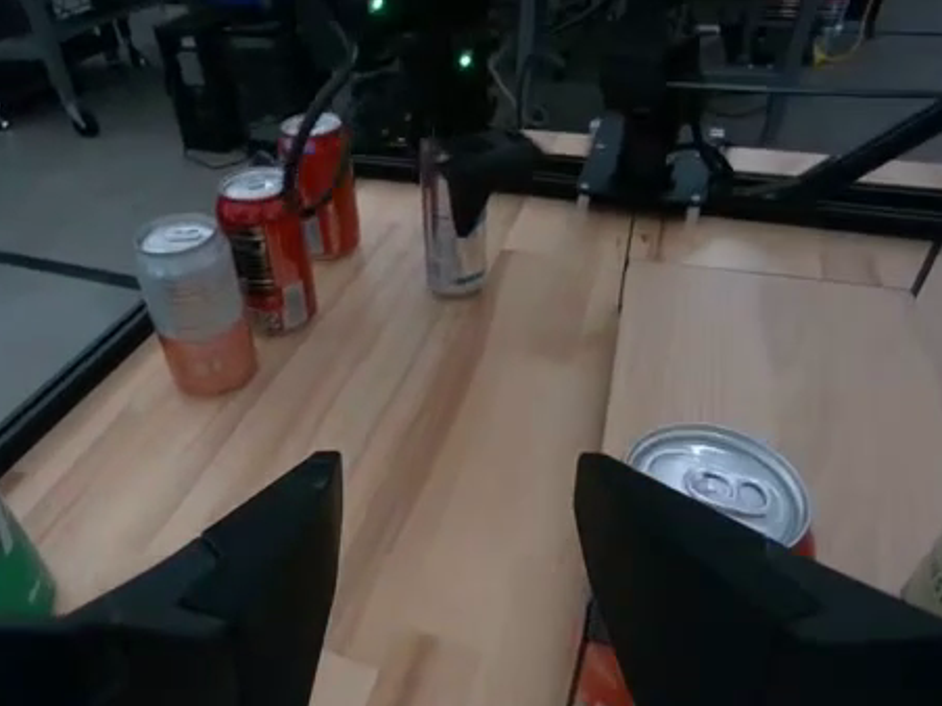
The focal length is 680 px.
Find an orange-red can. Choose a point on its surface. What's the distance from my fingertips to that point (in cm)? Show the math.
Where the fingertips would meet: pixel (466, 488), depth ≈ 11.0 cm
Orange-red can: pixel (262, 228), depth ≈ 49.6 cm
Ahead = object depth - fingertip depth = 49.6 - 11.0 = 38.6 cm
Right of the fingertips ≈ -11.4 cm
Down from the fingertips ≈ -12.2 cm
Total distance = sqrt(ahead^2 + right^2 + down^2) = sqrt(38.6^2 + (-11.4)^2 + (-12.2)^2) = 42.1 cm
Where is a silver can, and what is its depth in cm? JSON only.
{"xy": [694, 456], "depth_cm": 21.7}
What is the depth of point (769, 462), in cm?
21.2
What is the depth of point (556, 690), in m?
0.33
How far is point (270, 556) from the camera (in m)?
0.07
